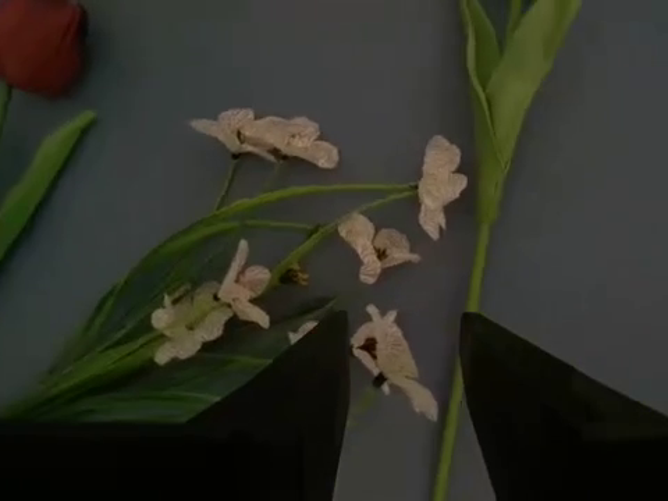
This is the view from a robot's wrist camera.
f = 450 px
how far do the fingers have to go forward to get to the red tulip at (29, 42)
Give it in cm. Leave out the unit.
9.7
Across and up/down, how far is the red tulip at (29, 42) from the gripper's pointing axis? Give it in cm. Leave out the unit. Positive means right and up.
[-14.2, 7.2]
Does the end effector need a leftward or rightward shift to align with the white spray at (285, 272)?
left
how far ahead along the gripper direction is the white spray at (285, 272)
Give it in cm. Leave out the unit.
6.4
